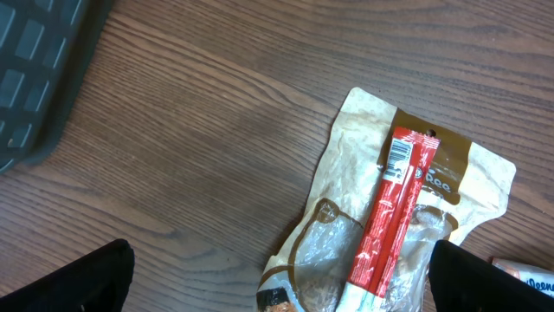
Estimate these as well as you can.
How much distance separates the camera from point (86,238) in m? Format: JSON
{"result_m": 0.265}
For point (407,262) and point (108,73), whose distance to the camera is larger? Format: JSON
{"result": "point (108,73)"}
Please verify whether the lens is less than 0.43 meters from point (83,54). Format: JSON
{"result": true}
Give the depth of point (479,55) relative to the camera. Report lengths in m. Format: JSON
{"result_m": 0.246}
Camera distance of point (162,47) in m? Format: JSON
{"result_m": 0.262}
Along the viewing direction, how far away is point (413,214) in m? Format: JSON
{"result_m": 0.223}
